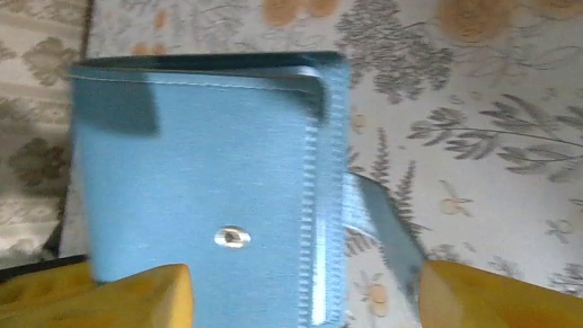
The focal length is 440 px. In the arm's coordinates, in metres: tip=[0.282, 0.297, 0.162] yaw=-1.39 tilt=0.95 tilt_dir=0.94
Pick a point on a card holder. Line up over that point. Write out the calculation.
Card holder: pixel (202, 186)
Where the gripper would land: (531, 236)
Error right in the image ≈ -0.039 m
Error up in the image ≈ 0.021 m
Image right, in the arm's axes = (cos(yaw), sin(yaw)) = (cos(-1.39), sin(-1.39)) = (0.180, -0.984)
Image up, in the arm's axes = (-sin(yaw), cos(yaw)) = (0.984, 0.180)
Move = error right · image right + error up · image up = -0.039 · (0.180, -0.984) + 0.021 · (0.984, 0.180) = (0.014, 0.042) m
New position = tip + move = (0.282, 0.297) + (0.014, 0.042) = (0.296, 0.339) m
Length of the move = √(0.014² + 0.042²) = 0.044 m
Lined up to begin with (within 0.02 m)? 0.044 ≥ 0.02, so no
